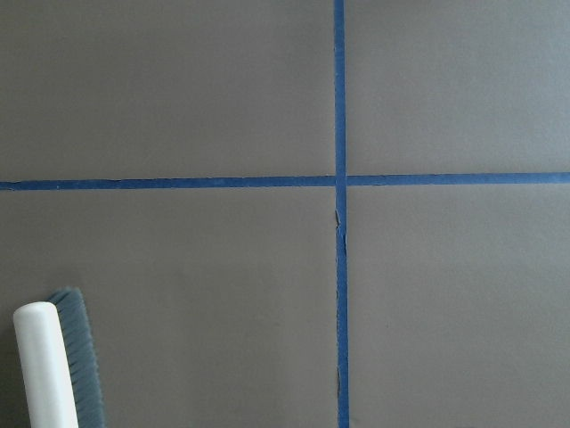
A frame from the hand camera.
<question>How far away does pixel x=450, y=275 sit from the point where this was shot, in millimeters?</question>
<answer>The depth is 395 millimeters.</answer>
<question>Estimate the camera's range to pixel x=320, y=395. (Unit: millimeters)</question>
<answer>Pixel x=320, y=395 sits about 396 millimeters away.</answer>
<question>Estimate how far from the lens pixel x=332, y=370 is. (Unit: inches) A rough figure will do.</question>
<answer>It's about 16 inches away.</answer>
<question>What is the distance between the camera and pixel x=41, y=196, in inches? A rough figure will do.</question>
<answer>The depth is 17 inches.</answer>
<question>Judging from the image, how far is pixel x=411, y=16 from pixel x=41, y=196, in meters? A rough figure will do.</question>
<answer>Somewhere around 0.42 meters.</answer>
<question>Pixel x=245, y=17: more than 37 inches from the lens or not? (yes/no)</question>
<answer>no</answer>
